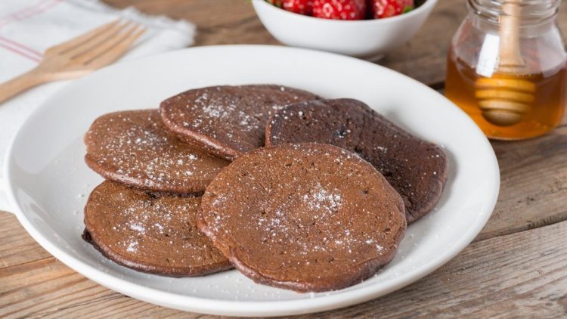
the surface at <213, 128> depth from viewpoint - 62 centimetres.
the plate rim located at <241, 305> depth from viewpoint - 51 centimetres.
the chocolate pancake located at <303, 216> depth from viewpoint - 55 centimetres.
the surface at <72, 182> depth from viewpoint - 63 centimetres.
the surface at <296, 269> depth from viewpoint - 53 centimetres.
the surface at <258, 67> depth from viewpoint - 73 centimetres.
